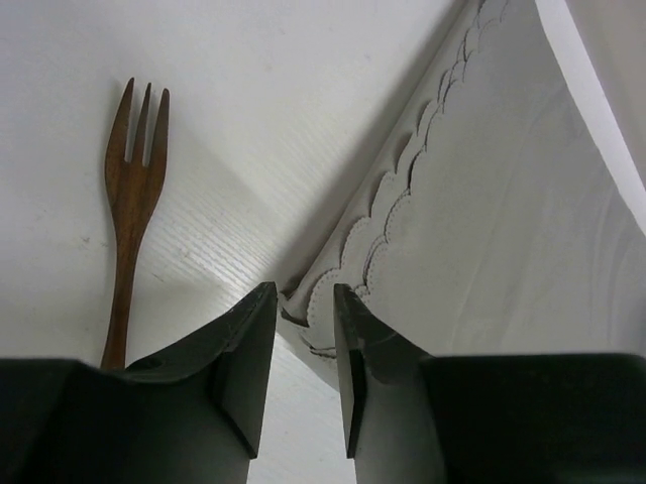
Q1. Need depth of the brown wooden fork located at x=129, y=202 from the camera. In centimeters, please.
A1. I'd estimate 16.1 cm.

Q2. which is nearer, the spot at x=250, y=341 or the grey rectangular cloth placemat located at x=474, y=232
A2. I'd say the spot at x=250, y=341.

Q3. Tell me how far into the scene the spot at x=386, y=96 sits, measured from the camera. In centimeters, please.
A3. Estimated at 25.3 cm.

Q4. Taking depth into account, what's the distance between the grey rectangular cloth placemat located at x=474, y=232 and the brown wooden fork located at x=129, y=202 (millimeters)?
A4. It comes to 230 mm.

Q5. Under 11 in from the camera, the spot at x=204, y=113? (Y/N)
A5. Y.

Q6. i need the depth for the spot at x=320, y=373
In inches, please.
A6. Somewhere near 8.5 in.

